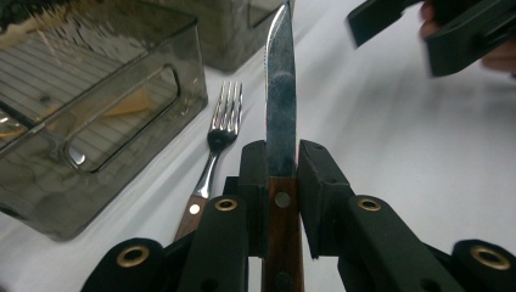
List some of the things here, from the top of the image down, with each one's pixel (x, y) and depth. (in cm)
clear plastic bin: [230, 32]; 23.4 cm
clear plastic bin: [91, 91]; 13.1 cm
fork with wooden handle: [224, 128]; 22.1 cm

